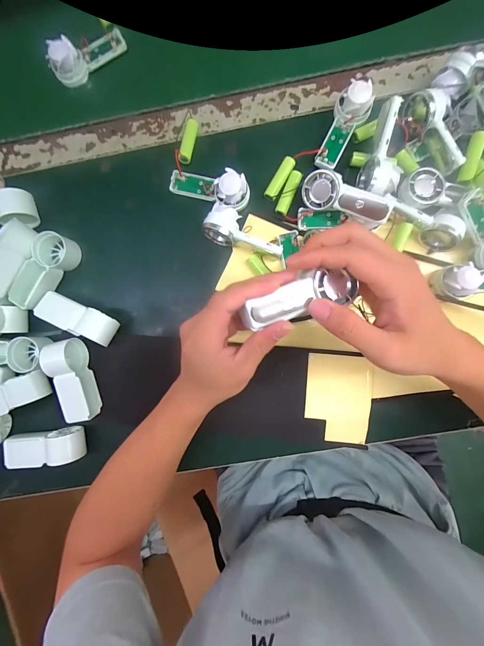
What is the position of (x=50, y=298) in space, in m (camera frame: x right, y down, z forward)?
(-0.220, -0.028, 0.323)

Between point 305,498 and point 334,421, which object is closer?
point 334,421

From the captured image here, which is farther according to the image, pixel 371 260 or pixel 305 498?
pixel 305 498

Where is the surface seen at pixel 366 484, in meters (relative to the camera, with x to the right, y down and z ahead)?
(0.168, 0.217, 0.379)

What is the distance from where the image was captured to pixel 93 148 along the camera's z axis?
353mm

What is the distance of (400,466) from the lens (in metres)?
0.42

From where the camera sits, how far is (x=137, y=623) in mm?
234

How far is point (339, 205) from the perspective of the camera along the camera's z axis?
0.30 metres

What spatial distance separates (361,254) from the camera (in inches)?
7.75

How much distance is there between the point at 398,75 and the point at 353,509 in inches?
20.19

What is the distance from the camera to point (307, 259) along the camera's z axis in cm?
20.8

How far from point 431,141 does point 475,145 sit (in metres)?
0.04

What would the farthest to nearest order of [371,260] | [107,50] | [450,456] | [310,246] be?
[450,456]
[107,50]
[310,246]
[371,260]

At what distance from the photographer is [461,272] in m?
0.29

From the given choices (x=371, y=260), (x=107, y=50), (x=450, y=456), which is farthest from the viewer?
(x=450, y=456)

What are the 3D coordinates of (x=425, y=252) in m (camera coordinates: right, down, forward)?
(0.216, -0.082, 0.329)

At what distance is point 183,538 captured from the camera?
65.4 cm

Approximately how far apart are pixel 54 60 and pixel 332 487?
644 mm

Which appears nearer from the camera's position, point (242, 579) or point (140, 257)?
point (242, 579)

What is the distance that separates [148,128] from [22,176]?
0.17 meters

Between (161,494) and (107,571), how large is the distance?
0.244 feet

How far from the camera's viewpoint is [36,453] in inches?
12.62

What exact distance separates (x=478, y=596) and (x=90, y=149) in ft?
1.85
